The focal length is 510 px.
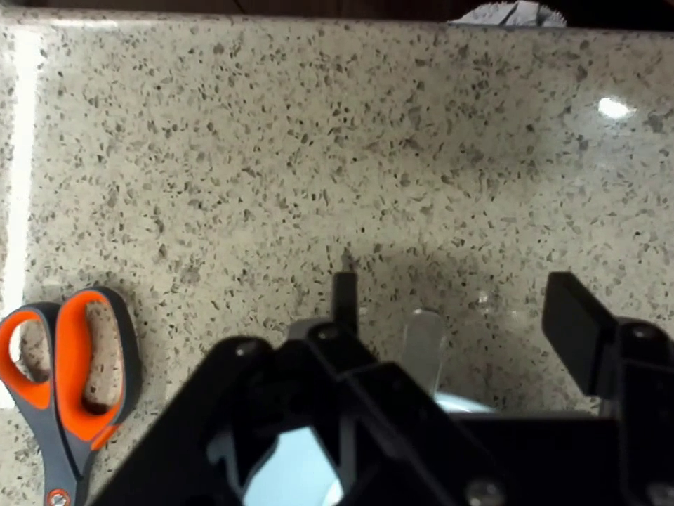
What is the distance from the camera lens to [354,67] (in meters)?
0.255

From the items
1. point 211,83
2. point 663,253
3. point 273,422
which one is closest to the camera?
point 273,422

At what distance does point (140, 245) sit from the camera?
272mm

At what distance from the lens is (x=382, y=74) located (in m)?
0.253

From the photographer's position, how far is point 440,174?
24.9 cm

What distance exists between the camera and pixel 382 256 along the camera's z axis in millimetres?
253

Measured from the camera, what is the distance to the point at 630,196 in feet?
0.771

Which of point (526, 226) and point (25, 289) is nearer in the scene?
point (526, 226)

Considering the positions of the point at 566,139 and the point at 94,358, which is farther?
the point at 94,358

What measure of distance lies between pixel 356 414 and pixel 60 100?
0.260 meters

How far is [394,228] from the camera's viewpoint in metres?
0.252

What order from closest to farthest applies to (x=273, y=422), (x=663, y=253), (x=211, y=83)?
(x=273, y=422) → (x=663, y=253) → (x=211, y=83)

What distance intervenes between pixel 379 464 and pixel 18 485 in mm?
279

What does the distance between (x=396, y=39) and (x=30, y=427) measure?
0.266 meters

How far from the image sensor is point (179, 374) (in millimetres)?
269

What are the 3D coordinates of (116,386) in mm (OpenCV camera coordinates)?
(-115, 70, 274)

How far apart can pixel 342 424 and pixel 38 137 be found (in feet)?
0.835

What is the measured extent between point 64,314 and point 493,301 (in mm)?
209

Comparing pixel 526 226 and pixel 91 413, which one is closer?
pixel 526 226

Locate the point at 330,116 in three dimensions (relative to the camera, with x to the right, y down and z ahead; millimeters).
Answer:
(-3, -68, 257)

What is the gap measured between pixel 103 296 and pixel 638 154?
0.872 feet

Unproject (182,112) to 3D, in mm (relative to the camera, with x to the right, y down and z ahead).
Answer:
(-79, -72, 268)

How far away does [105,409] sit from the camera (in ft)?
0.902
